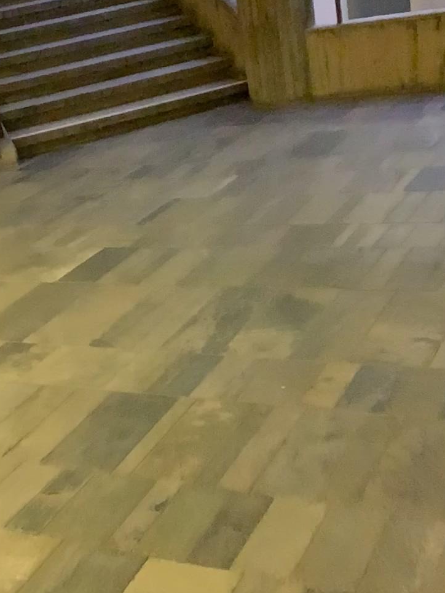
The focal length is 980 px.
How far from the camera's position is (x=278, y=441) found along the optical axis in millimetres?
2807

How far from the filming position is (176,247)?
4557 millimetres

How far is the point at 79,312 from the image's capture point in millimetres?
3978

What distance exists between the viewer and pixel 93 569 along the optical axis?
2.36 meters

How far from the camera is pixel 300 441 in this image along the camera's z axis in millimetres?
2788

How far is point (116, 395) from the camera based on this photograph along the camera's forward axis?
3232 millimetres

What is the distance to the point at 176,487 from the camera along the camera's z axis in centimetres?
266

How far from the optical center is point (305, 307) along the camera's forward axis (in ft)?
12.1

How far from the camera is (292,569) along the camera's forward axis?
226 centimetres
